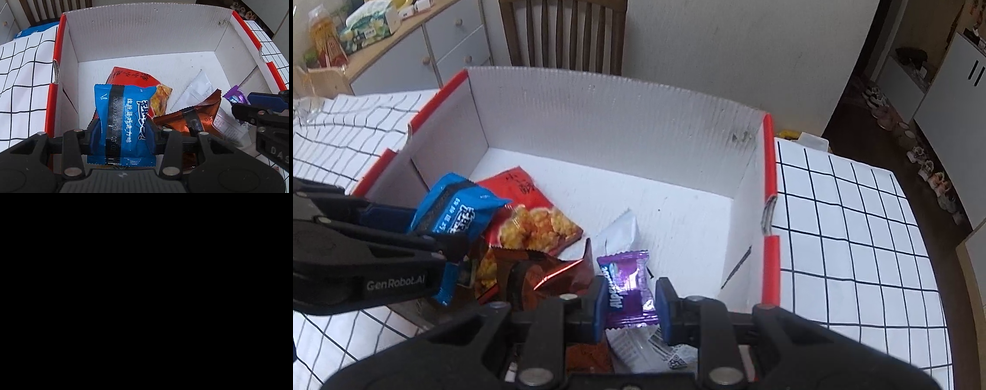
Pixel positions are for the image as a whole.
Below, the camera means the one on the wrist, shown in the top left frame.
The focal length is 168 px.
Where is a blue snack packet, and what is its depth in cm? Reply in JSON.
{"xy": [124, 123], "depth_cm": 14.8}
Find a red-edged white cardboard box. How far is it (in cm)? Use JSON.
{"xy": [146, 31], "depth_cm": 25.2}
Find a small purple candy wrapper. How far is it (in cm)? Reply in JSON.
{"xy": [236, 97], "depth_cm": 15.7}
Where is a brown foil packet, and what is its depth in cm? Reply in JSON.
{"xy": [197, 114], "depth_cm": 16.4}
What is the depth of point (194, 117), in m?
0.163
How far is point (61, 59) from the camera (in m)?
0.178
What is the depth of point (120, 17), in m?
0.225
